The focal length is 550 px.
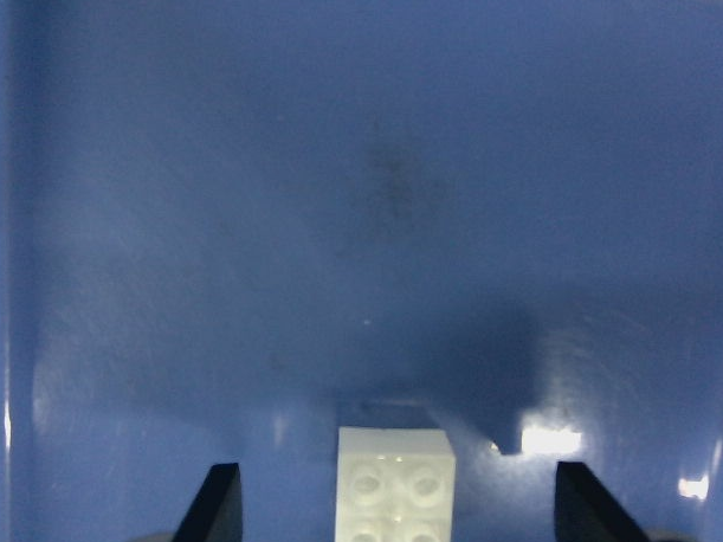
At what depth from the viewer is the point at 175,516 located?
197 mm

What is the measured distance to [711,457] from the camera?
0.18 metres

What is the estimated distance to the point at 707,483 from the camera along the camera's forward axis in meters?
0.18

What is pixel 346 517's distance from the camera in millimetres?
165

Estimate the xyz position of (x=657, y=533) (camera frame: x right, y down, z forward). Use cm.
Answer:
(10.1, 9.0, 18.7)

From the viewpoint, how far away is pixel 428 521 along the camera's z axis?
0.544 feet

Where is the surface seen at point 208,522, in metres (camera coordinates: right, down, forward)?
(-0.033, 0.054, 0.117)

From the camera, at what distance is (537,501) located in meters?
0.19

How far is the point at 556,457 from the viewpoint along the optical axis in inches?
7.46

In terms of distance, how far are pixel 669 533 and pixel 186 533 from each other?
0.16 m

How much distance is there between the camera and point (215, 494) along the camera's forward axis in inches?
5.06

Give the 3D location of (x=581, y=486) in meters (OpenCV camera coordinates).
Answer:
(0.053, 0.052, 0.131)

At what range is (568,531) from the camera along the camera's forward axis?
137mm
